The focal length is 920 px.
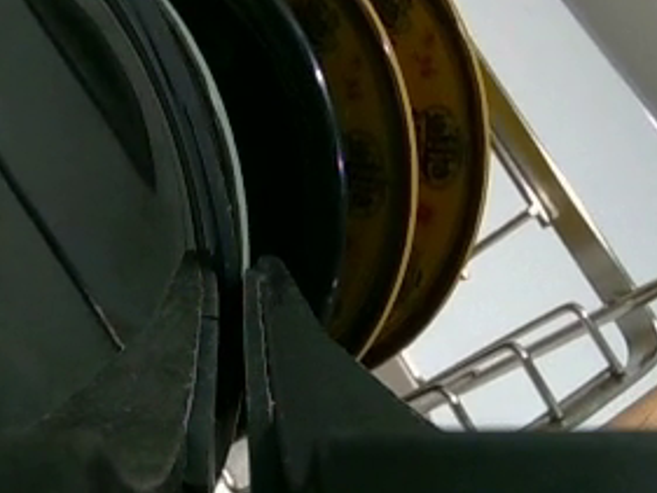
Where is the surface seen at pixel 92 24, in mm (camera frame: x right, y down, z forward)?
(-41, -38, 153)

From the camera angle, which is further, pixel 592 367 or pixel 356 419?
pixel 592 367

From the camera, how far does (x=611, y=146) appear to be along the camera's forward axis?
0.49 m

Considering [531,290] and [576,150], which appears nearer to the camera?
[531,290]

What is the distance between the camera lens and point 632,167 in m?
0.49

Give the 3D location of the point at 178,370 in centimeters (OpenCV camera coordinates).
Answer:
(-1.6, 1.3, 9.8)

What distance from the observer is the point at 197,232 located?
0.453 feet

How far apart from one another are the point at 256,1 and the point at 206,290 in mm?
107

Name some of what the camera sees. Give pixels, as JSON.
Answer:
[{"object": "mustard-yellow plate", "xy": [410, 110]}]

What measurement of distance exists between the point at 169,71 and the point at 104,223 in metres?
0.04

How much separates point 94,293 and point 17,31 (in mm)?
52

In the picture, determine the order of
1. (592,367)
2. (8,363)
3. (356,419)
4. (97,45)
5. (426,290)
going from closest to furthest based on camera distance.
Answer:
(356,419) < (97,45) < (8,363) < (426,290) < (592,367)

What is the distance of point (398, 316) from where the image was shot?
9.86 inches

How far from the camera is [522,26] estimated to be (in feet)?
1.64

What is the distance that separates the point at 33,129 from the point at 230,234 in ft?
0.20

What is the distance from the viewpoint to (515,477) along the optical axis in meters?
0.04

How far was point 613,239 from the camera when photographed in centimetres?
46.1

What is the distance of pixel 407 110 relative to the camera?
21.7cm
